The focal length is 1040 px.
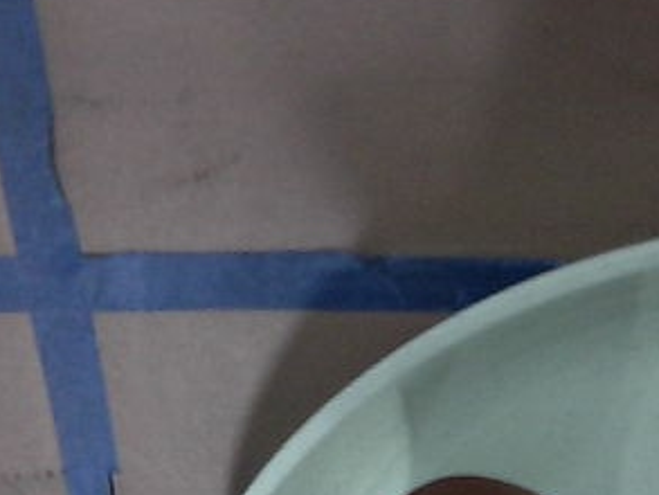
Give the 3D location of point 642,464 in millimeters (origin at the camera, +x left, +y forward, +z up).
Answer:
(-60, 192, -41)

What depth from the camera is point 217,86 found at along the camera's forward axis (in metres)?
0.176

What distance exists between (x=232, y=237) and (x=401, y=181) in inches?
1.21

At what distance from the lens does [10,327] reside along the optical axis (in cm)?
19.2

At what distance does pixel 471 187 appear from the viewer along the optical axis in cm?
18.0

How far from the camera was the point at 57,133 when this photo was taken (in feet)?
0.590

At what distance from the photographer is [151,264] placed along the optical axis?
0.186 m

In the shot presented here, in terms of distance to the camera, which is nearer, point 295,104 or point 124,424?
point 295,104

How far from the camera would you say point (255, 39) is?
174 mm

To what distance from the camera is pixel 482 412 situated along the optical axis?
18.1cm

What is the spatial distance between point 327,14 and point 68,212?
2.18 inches

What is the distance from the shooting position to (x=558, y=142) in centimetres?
17.6

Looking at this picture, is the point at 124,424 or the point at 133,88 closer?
the point at 133,88

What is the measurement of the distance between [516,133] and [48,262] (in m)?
0.084

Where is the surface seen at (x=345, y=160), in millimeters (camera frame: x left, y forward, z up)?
(-3, 179, 14)

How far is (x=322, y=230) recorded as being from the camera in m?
0.183

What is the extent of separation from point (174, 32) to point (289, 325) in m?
0.053

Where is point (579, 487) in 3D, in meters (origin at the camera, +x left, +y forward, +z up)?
(-0.048, 0.194, -0.046)
